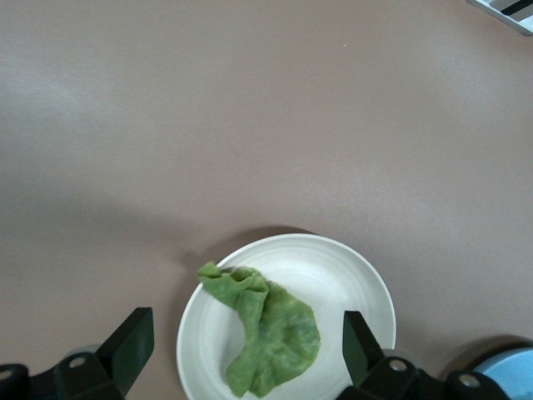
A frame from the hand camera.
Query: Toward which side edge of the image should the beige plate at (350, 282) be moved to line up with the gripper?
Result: left
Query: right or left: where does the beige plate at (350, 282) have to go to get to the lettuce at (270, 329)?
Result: left
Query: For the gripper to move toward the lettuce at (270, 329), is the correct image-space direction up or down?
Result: down
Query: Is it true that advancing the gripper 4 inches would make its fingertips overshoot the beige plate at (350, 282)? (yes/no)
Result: No.
